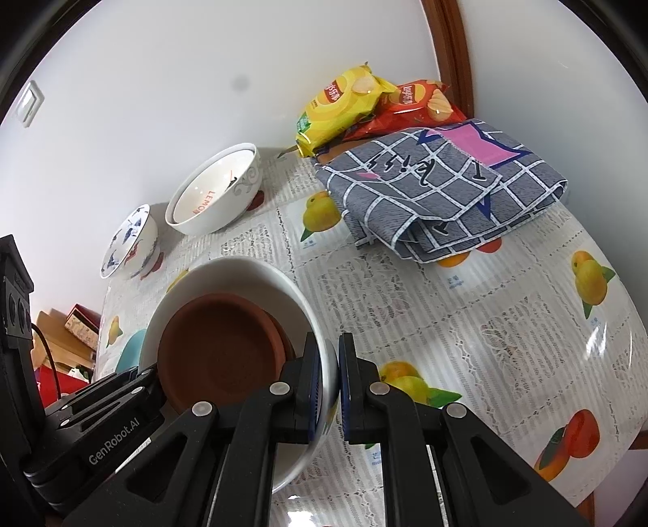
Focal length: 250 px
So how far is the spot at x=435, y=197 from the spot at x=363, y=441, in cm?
24 cm
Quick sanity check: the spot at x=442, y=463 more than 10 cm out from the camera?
no
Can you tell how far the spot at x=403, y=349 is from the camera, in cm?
21 cm
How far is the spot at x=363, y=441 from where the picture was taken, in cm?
7 cm
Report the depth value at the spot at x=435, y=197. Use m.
0.24 m
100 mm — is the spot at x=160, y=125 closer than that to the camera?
no
